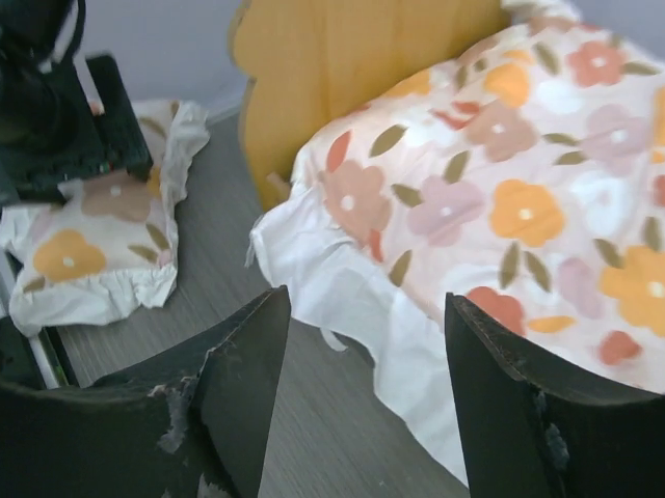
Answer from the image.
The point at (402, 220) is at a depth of 365 millimeters.
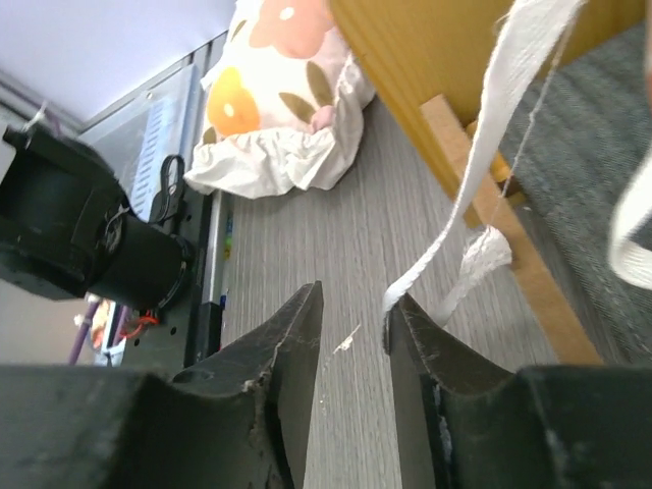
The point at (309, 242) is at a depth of 310 millimeters.
